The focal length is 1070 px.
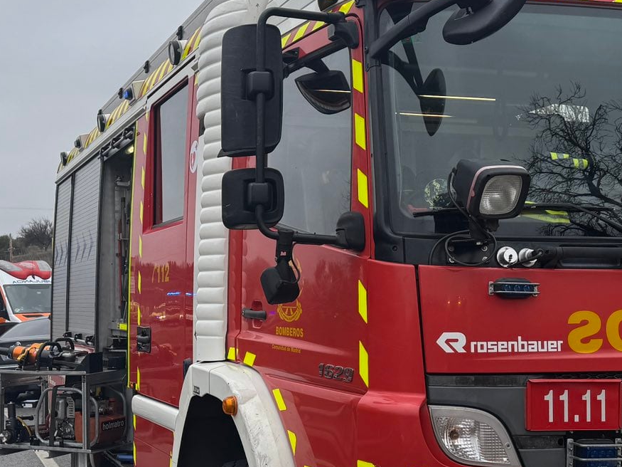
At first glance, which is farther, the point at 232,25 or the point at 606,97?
the point at 232,25

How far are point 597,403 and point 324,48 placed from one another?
57.0 inches

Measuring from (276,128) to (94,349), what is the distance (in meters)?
4.18

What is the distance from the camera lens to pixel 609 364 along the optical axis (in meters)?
3.18

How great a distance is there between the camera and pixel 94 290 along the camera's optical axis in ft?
24.0

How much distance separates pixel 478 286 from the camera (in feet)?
10.2

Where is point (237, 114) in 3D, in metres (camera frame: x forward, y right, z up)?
(3.44, -0.24, 0.38)

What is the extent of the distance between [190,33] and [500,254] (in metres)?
2.61

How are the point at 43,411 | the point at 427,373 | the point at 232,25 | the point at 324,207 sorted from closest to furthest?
the point at 427,373 < the point at 324,207 < the point at 232,25 < the point at 43,411

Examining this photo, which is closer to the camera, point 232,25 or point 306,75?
point 306,75

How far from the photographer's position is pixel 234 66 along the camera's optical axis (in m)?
3.45

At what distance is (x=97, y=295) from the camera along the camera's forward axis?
724 cm

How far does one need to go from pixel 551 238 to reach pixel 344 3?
103 centimetres

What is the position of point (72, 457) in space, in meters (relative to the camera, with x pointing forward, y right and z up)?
(7.06, -1.61, -1.51)

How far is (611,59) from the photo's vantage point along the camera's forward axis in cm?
359

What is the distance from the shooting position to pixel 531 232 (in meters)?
3.21

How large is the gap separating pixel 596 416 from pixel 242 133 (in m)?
1.38

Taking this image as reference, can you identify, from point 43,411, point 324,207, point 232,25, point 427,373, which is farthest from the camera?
point 43,411

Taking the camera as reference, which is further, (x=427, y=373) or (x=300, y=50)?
(x=300, y=50)

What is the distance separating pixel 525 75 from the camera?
11.3 feet

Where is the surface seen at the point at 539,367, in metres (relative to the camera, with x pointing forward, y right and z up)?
(3.12, 0.65, -0.39)

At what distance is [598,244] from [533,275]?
0.25 metres

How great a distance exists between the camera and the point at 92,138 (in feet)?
25.0
